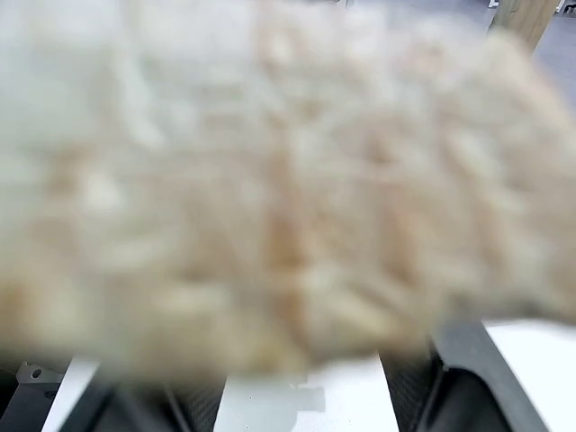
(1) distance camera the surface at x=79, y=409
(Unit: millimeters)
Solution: 49 millimeters
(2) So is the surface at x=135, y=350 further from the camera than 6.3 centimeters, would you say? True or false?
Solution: True
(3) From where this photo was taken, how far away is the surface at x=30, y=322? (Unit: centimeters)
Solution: 9.4 centimeters
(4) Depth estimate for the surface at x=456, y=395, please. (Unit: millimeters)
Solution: 56 millimeters
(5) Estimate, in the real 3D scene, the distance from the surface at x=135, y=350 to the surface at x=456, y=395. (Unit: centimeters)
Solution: 8.9 centimeters
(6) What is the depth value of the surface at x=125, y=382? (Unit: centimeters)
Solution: 6.1 centimeters
